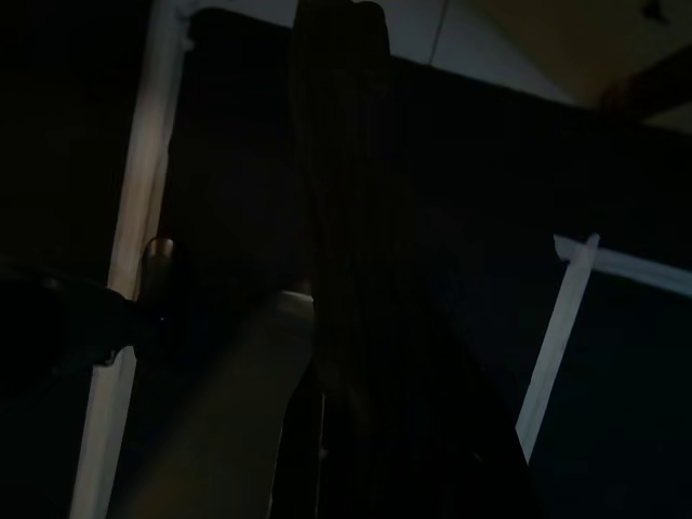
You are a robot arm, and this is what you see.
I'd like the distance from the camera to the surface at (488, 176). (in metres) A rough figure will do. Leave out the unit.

0.58

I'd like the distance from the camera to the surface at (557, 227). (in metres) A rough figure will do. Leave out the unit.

0.58

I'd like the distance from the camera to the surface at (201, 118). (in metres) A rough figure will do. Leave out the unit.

0.58

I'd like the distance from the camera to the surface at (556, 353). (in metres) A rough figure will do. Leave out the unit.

0.58

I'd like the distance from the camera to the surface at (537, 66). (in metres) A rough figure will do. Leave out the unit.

0.58

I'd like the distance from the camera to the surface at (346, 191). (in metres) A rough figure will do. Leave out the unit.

0.08

